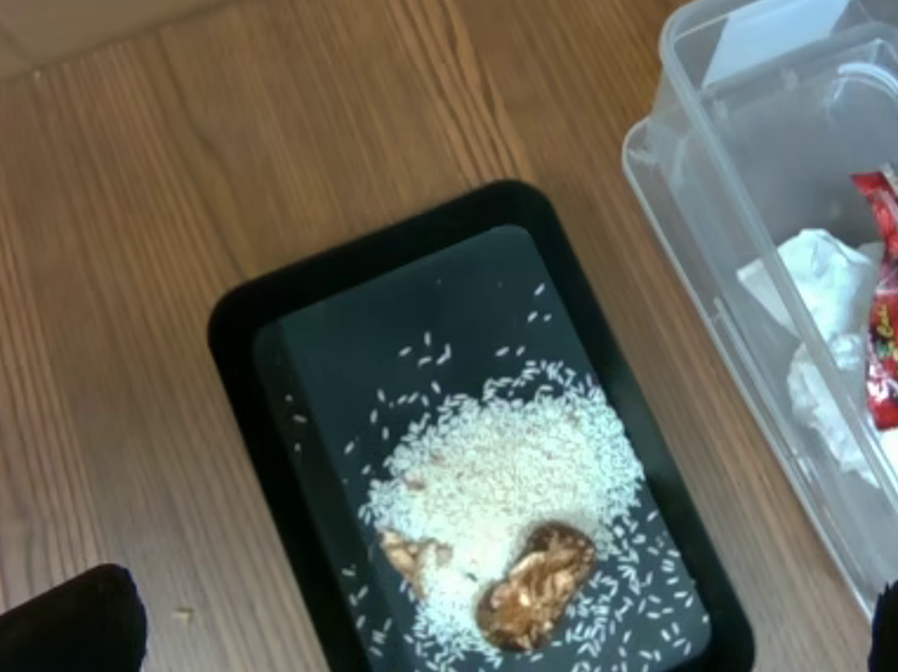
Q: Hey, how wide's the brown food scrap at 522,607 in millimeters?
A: 33
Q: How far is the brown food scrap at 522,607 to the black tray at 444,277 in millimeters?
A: 178
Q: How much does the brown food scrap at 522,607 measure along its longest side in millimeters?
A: 69
